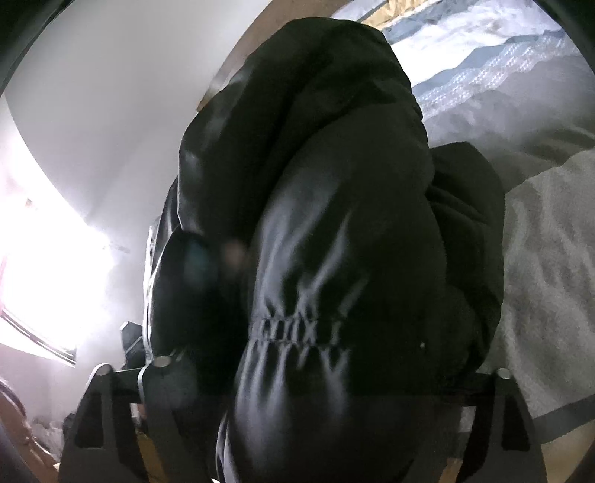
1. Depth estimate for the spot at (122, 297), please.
Roughly 1219 millimeters from the viewpoint.
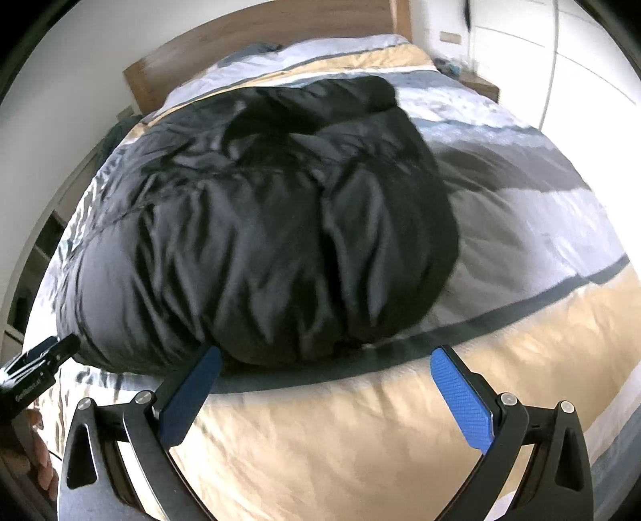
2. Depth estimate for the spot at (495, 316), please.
Roughly 191 millimeters from the viewpoint.
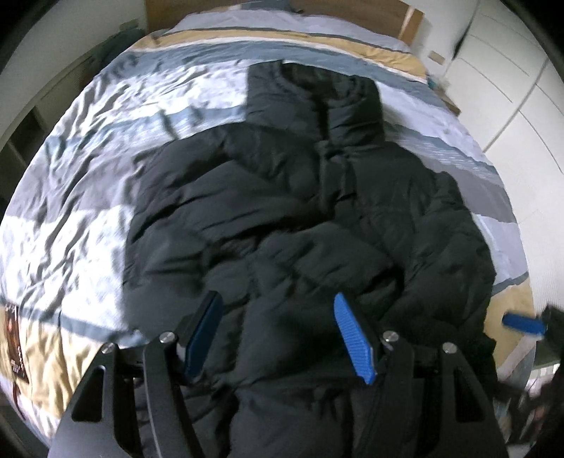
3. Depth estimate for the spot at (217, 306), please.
Roughly 105 millimeters from the viewpoint.
